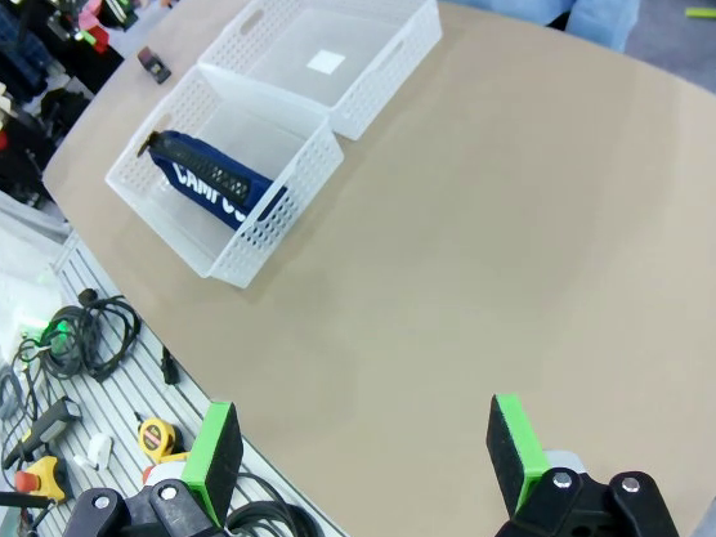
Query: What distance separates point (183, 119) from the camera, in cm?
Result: 63.5
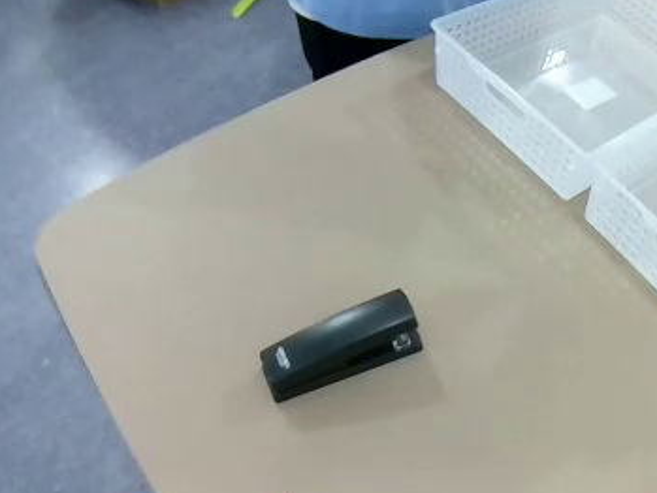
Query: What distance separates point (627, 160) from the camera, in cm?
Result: 56.6
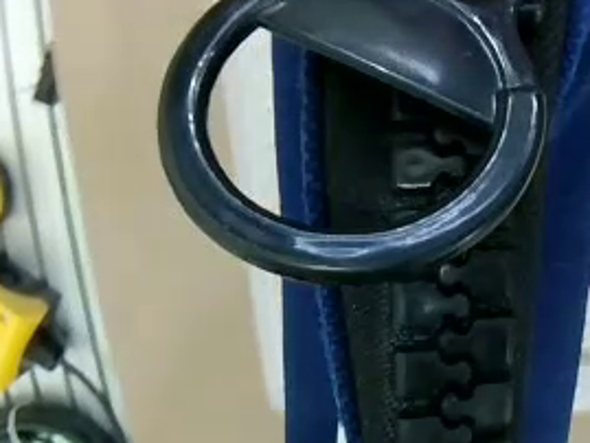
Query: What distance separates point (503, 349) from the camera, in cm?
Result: 8.1
